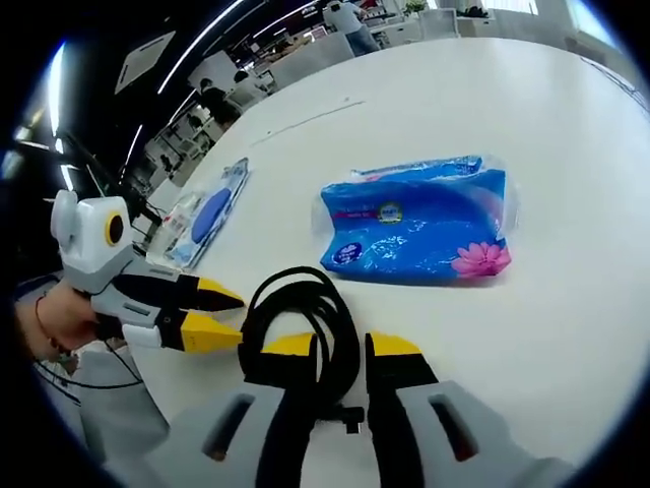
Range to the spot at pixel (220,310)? It's about 19.8 cm away.
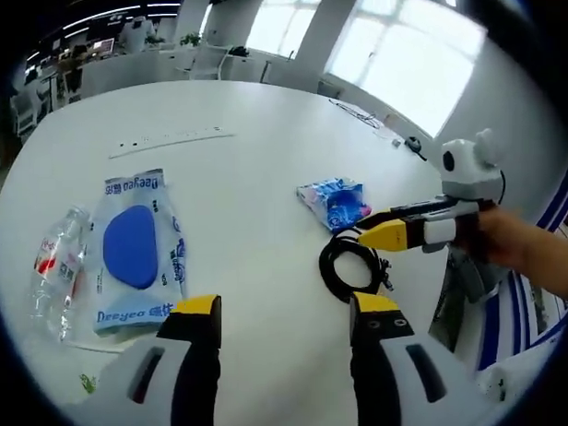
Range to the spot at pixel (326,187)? It's about 36.8 cm away.
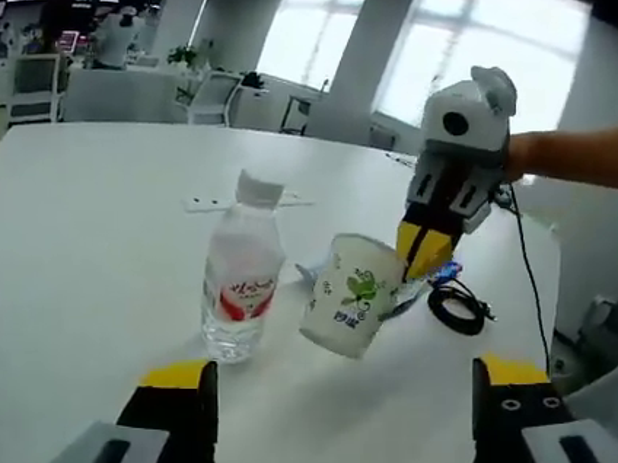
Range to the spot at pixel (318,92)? It's about 343.0 cm away.
